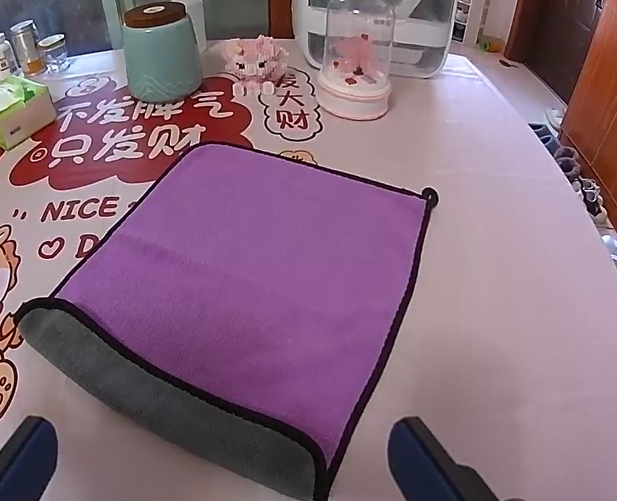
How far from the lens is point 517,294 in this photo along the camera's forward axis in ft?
1.325

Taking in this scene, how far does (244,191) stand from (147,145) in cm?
16.0

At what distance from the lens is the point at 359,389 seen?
32.0 cm

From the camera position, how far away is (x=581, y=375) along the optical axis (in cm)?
35.0

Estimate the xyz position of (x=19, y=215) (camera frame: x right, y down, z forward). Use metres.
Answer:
(-0.332, -0.050, 0.414)

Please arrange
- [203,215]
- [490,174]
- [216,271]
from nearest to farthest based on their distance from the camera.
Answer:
[216,271]
[203,215]
[490,174]

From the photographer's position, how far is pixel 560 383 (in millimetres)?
343

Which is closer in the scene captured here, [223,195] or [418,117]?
[223,195]

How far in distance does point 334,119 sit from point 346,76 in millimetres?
64

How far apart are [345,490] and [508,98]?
2654 mm

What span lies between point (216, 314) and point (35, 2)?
784mm

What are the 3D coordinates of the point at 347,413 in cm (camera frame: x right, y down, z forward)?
(3.3, 12.2, 30.6)

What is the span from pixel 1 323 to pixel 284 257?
0.921 ft

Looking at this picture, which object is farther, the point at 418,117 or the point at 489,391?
the point at 418,117

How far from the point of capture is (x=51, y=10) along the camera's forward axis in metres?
0.656

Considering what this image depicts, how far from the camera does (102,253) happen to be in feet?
1.250

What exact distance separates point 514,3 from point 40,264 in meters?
3.442

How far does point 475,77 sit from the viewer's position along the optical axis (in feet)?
2.404

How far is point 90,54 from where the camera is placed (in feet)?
2.346

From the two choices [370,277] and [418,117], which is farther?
[418,117]

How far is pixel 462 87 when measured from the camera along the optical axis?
69.4cm

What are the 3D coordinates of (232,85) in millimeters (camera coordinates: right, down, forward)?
(-108, -257, 619)

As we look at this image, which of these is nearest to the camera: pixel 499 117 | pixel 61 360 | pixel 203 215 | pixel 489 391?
pixel 61 360
